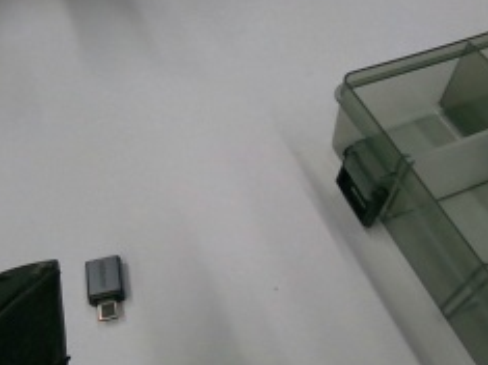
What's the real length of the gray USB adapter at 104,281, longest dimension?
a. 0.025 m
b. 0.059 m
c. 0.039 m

a

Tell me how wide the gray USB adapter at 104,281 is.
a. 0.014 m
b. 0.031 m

a

